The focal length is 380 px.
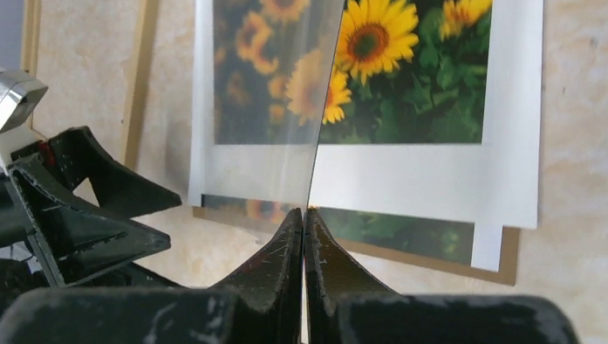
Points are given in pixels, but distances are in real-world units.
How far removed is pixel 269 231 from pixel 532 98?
231 millimetres

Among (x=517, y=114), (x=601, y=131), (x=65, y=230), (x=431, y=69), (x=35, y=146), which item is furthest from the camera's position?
(x=35, y=146)

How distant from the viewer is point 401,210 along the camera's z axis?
0.879 ft

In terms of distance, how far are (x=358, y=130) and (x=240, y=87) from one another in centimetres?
13.2

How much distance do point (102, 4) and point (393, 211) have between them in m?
0.47

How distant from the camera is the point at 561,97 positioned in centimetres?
20.8

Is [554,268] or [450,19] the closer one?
[554,268]

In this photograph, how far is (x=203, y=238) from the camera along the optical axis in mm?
401

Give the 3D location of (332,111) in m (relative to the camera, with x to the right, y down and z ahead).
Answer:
(0.023, -0.048, 0.296)

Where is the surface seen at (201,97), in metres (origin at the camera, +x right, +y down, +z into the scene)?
(-0.105, -0.077, 0.388)

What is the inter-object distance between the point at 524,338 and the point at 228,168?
1.156 feet

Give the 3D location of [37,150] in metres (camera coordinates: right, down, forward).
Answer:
(-0.221, -0.018, 0.316)

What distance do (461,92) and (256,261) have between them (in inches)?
7.79

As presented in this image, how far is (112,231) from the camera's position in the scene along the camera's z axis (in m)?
0.30

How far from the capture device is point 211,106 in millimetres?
380

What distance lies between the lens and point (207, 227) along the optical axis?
396 millimetres

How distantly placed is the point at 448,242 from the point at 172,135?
309mm

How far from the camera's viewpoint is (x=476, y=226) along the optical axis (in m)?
0.24

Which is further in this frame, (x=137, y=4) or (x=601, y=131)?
(x=137, y=4)

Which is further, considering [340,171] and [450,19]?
[340,171]

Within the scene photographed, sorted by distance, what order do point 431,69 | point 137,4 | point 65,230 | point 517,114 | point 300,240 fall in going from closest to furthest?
point 300,240 → point 517,114 → point 431,69 → point 65,230 → point 137,4

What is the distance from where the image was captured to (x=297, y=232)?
11.5 centimetres

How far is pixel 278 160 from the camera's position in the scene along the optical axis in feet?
1.09
